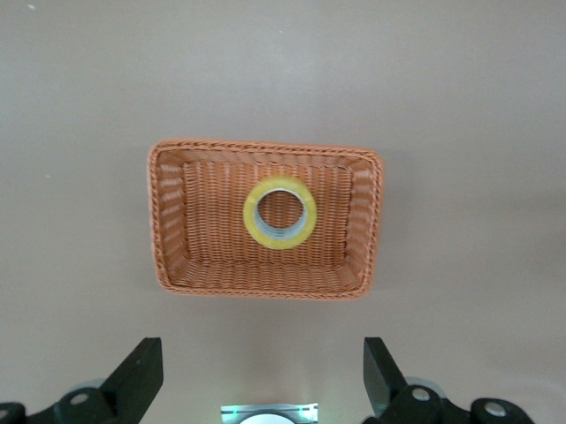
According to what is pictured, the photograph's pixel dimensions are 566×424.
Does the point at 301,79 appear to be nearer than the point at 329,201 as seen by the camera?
Yes

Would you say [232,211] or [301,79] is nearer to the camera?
[301,79]

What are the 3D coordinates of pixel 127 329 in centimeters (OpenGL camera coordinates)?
(-29.1, -20.9, -62.7)

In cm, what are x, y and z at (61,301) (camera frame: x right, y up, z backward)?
(-40.3, -15.5, -61.1)

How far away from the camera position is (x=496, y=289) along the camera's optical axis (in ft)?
2.027

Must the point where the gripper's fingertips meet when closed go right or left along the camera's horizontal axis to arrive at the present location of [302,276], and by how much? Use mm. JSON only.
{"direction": "right", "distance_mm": 37}

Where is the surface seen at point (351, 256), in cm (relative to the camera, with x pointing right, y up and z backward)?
(11.1, -6.9, -58.1)

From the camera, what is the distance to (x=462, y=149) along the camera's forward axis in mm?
552

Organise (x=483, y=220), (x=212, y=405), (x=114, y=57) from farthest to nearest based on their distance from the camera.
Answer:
(x=212, y=405) > (x=483, y=220) > (x=114, y=57)

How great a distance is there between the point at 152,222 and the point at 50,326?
0.323 meters

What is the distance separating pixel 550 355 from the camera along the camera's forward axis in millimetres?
656

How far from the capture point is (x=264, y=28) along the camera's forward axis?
19.73 inches

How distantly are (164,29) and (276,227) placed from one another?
13.55 inches

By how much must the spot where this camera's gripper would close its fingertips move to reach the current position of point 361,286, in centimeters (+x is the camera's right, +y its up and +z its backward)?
(13.0, -5.0, -37.9)

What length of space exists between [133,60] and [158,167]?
0.168 meters

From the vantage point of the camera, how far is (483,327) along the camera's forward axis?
0.637m

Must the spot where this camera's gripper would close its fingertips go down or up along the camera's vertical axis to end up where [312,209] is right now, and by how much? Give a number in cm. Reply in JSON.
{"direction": "up", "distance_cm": 7.1}

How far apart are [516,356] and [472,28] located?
594 millimetres

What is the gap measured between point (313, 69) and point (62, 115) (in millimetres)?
395

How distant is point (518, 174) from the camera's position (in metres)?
0.564

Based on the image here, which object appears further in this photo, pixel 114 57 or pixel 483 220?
pixel 483 220

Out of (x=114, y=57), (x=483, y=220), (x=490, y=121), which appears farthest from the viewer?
(x=483, y=220)

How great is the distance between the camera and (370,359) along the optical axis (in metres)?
0.138

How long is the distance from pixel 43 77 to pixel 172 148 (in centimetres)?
23.6

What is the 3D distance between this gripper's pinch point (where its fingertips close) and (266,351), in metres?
0.514

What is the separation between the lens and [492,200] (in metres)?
0.575

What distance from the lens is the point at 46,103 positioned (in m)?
0.523
